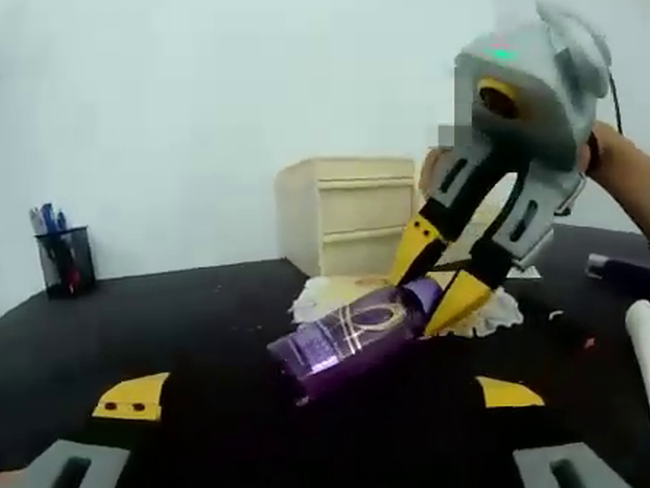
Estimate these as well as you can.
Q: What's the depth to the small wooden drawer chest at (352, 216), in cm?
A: Its depth is about 35.4cm.
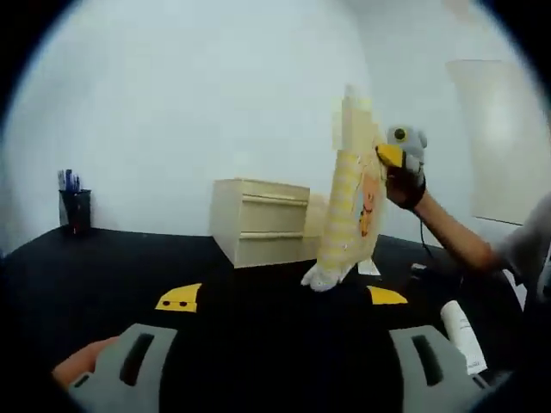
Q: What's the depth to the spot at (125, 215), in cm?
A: Its depth is about 33.2cm.
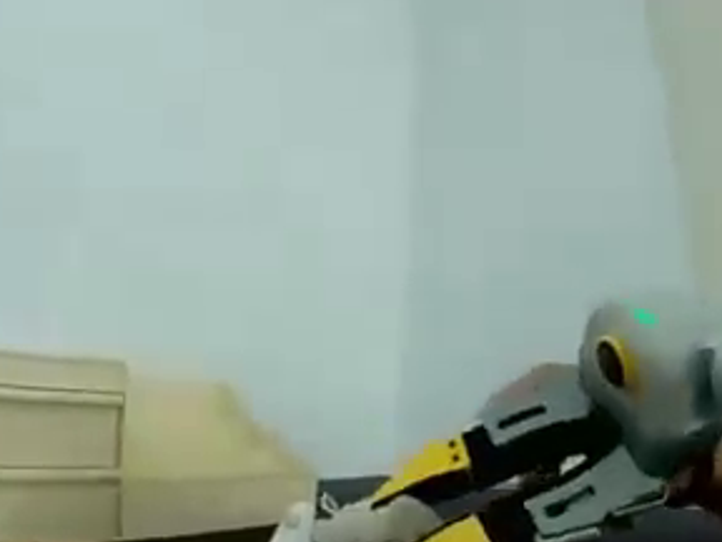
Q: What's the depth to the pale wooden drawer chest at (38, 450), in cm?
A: Its depth is about 32.5cm.
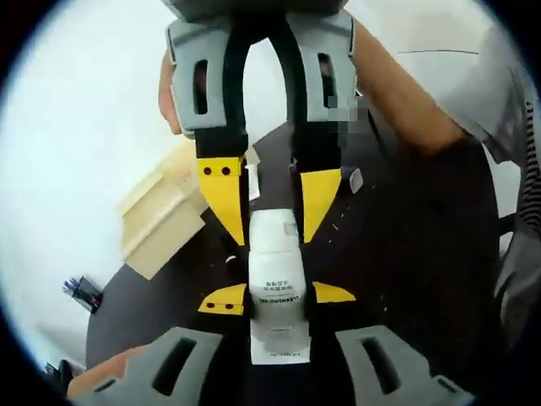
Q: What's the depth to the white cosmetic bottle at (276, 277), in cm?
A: Its depth is about 9.4cm.
